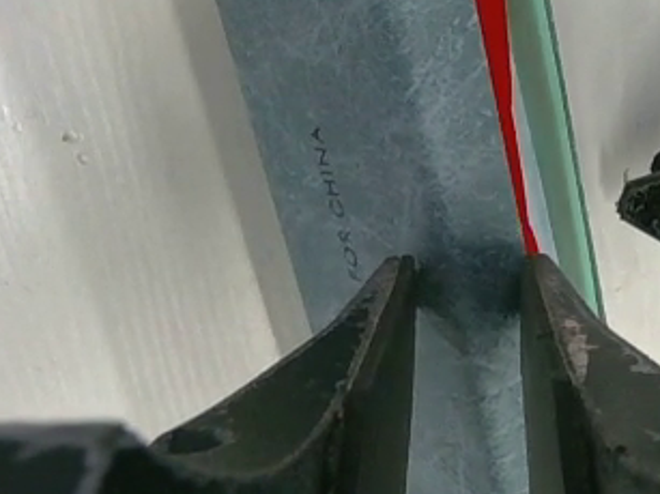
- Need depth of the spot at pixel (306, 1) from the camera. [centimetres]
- Around 15.0 cm
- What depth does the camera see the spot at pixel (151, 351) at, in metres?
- Around 0.216 m
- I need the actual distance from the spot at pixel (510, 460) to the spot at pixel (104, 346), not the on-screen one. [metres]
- Around 0.104 m
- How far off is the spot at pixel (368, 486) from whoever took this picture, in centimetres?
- Around 8.4 cm
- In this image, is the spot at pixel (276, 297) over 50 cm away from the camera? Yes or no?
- No
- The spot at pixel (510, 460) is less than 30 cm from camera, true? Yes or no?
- Yes
